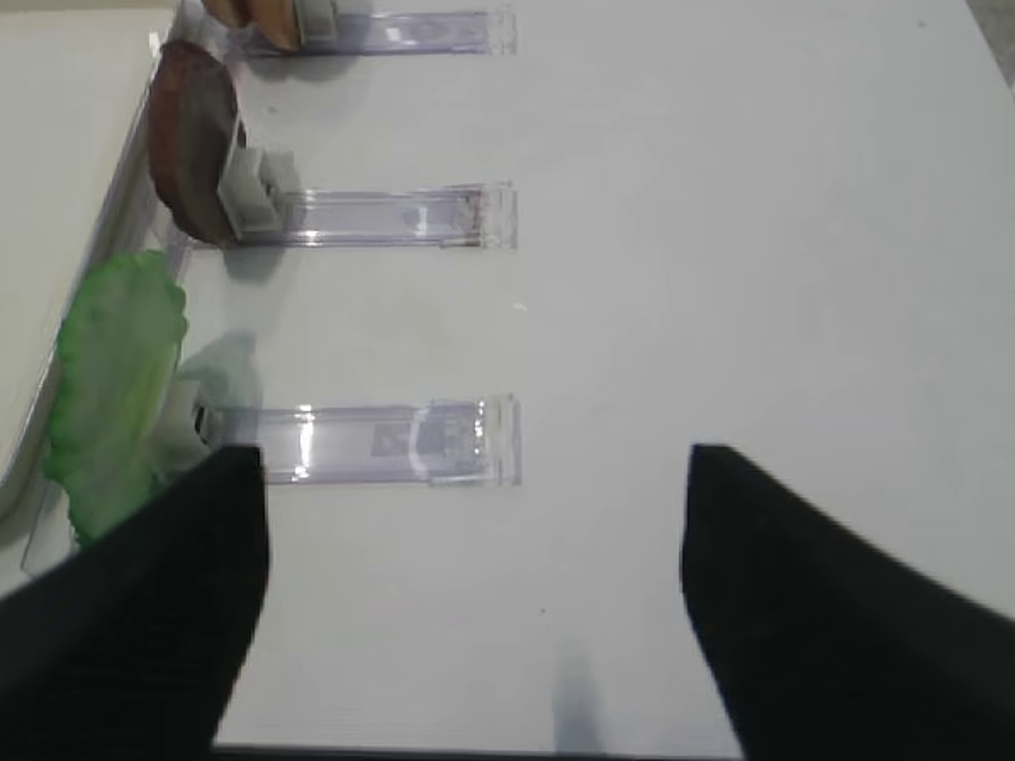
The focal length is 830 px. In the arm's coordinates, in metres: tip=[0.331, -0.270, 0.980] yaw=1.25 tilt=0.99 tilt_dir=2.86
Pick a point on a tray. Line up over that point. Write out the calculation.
Tray: at (31, 201)
Going straight down, the gripper lands at: (504, 733)
Gap right in the image ≈ -0.242 m
Gap up in the image ≈ 0.255 m
Image right, in the arm's axes = (cos(yaw), sin(yaw)) = (cos(1.25), sin(1.25)) = (0.315, 0.949)
Image up, in the arm's axes = (-sin(yaw), cos(yaw)) = (-0.949, 0.315)
Move = gap right × image right + gap up × image up = -0.242 × (0.315, 0.949) + 0.255 × (-0.949, 0.315) = (-0.318, -0.149) m
New position = tip + move = (0.331, -0.270) + (-0.318, -0.149) = (0.013, -0.419) m
Distance to move = √((-0.318)² + (-0.149)²) = 0.351 m
Already lined up (within 0.02 m)? 0.351 ≥ 0.02, so no
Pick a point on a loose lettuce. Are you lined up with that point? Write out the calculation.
Loose lettuce: at (112, 391)
Going straight down, the gripper lands at: (504, 733)
Gap right in the image ≈ -0.131 m
Gap up in the image ≈ 0.098 m
Image right, in the arm's axes = (cos(yaw), sin(yaw)) = (cos(1.25), sin(1.25)) = (0.315, 0.949)
Image up, in the arm's axes = (-sin(yaw), cos(yaw)) = (-0.949, 0.315)
Move = gap right × image right + gap up × image up = -0.131 × (0.315, 0.949) + 0.098 × (-0.949, 0.315) = (-0.134, -0.093) m
New position = tip + move = (0.331, -0.270) + (-0.134, -0.093) = (0.197, -0.363) m
Distance to move = √((-0.134)² + (-0.093)²) = 0.163 m
Lined up (within 0.02 m)? 0.163 ≥ 0.02, so no
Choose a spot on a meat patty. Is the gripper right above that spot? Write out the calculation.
Meat patty: at (189, 140)
Going straight down, the gripper lands at: (504, 733)
Gap right in the image ≈ -0.128 m
Gap up in the image ≈ 0.219 m
Image right, in the arm's axes = (cos(yaw), sin(yaw)) = (cos(1.25), sin(1.25)) = (0.315, 0.949)
Image up, in the arm's axes = (-sin(yaw), cos(yaw)) = (-0.949, 0.315)
Move = gap right × image right + gap up × image up = -0.128 × (0.315, 0.949) + 0.219 × (-0.949, 0.315) = (-0.248, -0.052) m
New position = tip + move = (0.331, -0.270) + (-0.248, -0.052) = (0.083, -0.322) m
Distance to move = √((-0.248)² + (-0.052)²) = 0.253 m
Lined up (within 0.02 m)? 0.253 ≥ 0.02, so no
